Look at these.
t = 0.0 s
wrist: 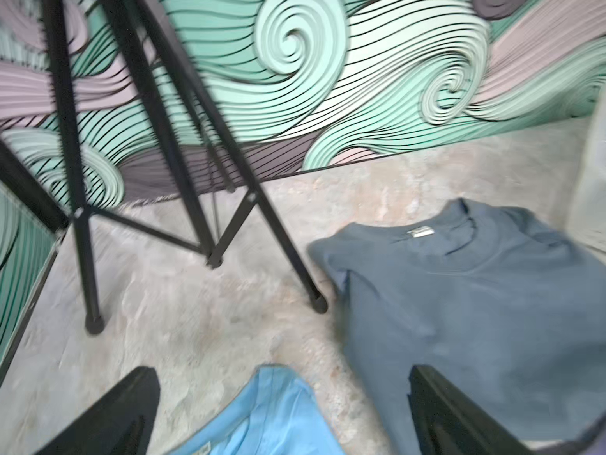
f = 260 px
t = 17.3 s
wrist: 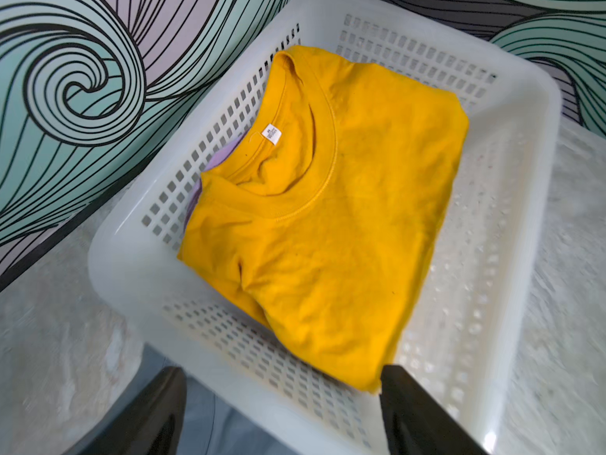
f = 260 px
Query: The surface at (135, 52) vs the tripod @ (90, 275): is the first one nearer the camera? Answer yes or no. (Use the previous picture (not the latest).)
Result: yes
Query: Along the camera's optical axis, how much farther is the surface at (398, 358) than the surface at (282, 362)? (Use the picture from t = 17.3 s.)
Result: around 2.0 in
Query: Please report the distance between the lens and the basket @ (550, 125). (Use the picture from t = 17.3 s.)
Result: around 9.2 in
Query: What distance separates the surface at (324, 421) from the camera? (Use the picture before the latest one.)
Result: around 8.5 in
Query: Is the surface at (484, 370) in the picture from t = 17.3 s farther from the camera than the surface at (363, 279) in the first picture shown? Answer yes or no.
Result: no
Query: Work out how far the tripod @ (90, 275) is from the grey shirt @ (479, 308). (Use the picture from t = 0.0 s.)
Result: around 15.7 in
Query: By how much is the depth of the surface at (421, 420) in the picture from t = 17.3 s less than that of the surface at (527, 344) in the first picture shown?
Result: 7.7 in
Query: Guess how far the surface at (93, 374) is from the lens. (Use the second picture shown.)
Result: around 9.1 in
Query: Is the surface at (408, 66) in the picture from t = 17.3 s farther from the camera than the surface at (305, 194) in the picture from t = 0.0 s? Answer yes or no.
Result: no
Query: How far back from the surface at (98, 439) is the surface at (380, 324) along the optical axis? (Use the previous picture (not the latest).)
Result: around 7.5 in
